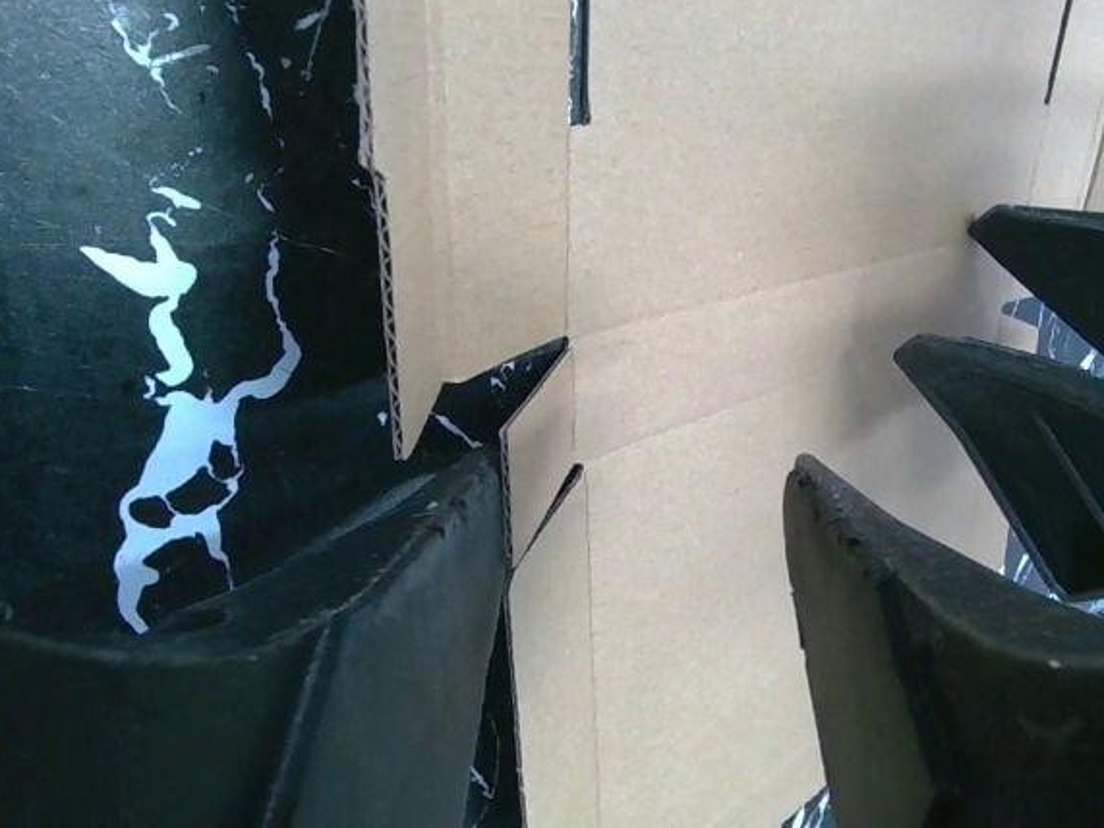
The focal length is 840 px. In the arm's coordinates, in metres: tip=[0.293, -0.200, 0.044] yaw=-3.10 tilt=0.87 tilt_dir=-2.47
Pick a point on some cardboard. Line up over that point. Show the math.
Cardboard: at (720, 233)
Going straight down, the gripper lands at: (559, 426)
Gap right in the picture ≈ 0.049 m
Gap up in the picture ≈ 0.030 m
Picture right, in the arm's axes = (cos(yaw), sin(yaw)) = (cos(-3.10), sin(-3.10)) = (-0.999, -0.042)
Picture up, in the arm's axes = (-sin(yaw), cos(yaw)) = (0.042, -0.999)
Move = gap right × picture right + gap up × picture up = 0.049 × (-0.999, -0.042) + 0.030 × (0.042, -0.999) = (-0.048, -0.032) m
Target = tip + move = (0.293, -0.200) + (-0.048, -0.032) = (0.245, -0.232) m
Length of the move = √((-0.048)² + (-0.032)²) = 0.058 m
Lined up before moving (within 0.02 m)? 0.058 ≥ 0.02, so no
